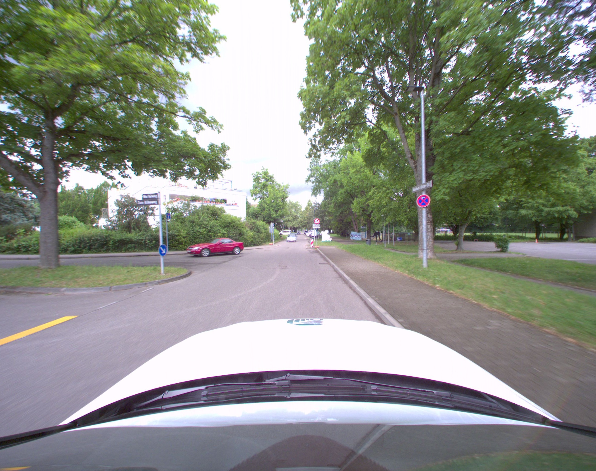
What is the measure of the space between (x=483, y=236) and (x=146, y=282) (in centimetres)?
5123

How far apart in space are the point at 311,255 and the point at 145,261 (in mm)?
10284

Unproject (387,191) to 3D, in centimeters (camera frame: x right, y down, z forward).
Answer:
(1016, -505, 2666)

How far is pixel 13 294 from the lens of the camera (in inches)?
236

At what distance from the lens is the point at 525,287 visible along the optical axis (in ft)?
15.9

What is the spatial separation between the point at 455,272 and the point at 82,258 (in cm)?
1970

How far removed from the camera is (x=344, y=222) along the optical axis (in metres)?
60.5

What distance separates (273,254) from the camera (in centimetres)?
1679

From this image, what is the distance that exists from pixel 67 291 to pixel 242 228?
59.7 feet

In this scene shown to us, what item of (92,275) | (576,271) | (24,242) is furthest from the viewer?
(24,242)

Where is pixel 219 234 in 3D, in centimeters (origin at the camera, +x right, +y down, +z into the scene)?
(-779, 5, 2104)

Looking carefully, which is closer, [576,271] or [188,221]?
[576,271]

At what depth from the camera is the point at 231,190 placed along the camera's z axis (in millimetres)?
34964

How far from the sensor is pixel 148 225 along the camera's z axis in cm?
1850

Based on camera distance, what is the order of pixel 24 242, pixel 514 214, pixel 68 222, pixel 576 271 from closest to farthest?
1. pixel 576 271
2. pixel 24 242
3. pixel 68 222
4. pixel 514 214

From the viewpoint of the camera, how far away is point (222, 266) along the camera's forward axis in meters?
10.6

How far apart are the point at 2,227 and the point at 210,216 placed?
14111mm

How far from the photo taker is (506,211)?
40313 mm

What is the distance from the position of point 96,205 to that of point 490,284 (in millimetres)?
59082

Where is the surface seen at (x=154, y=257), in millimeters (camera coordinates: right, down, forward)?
(-10105, 1540, 15299)

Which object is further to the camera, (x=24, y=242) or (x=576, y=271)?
(x=24, y=242)

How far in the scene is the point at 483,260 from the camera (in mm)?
14089

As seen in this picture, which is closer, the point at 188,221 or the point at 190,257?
the point at 190,257
